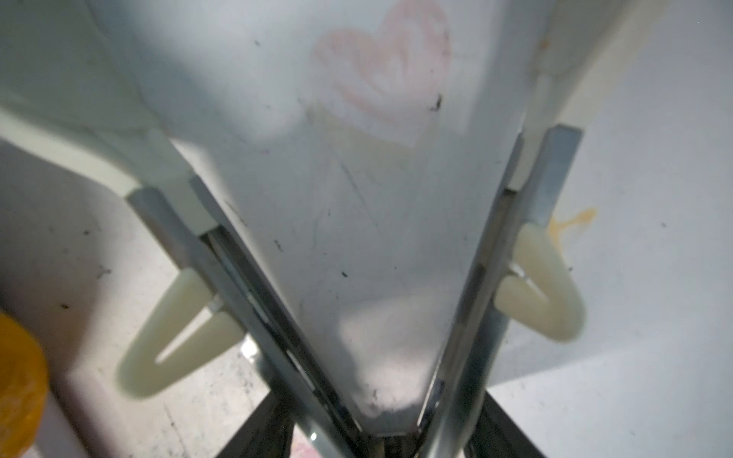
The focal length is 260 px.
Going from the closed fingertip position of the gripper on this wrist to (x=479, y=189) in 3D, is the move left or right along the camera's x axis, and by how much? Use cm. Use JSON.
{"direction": "right", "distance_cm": 3.3}

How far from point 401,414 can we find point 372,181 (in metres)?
0.084

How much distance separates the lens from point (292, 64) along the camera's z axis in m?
0.068

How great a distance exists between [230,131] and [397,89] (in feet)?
0.157

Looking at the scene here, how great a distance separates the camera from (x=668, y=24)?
0.217ft

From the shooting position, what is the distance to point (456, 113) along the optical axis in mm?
72

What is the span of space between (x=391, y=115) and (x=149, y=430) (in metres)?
0.143

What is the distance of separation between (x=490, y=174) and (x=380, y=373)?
0.074 m

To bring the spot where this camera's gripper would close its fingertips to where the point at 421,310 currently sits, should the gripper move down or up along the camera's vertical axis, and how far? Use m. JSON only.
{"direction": "up", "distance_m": 0.028}

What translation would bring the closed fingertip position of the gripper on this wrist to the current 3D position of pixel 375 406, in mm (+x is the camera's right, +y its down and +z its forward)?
(2, 10, 5)

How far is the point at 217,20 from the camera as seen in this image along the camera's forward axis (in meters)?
0.066

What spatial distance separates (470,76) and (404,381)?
3.77 inches

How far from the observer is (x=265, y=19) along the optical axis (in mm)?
66

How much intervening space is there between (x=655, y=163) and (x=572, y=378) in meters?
0.073

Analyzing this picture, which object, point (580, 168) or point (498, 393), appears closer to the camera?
point (580, 168)

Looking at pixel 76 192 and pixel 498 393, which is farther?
pixel 498 393

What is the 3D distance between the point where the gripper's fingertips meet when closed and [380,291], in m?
0.035

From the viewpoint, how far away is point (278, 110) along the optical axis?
7.1 centimetres

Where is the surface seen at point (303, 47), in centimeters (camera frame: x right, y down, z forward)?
(-1.8, -4.7, 6.7)

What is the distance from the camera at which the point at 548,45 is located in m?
0.067

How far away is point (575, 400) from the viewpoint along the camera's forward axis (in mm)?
99

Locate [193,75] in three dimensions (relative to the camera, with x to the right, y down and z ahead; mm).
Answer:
(-48, -41, 69)

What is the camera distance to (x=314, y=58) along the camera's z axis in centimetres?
6.8

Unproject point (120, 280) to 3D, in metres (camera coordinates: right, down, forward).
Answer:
(-0.084, 0.012, 0.085)
